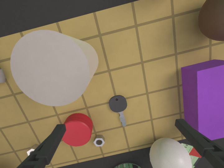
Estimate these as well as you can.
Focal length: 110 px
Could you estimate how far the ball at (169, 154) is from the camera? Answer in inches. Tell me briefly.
Roughly 6.1 in.
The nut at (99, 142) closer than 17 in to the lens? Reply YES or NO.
YES
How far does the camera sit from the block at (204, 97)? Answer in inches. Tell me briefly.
The block at (204, 97) sits about 5.7 in away.
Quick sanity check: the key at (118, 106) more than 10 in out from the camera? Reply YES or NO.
NO
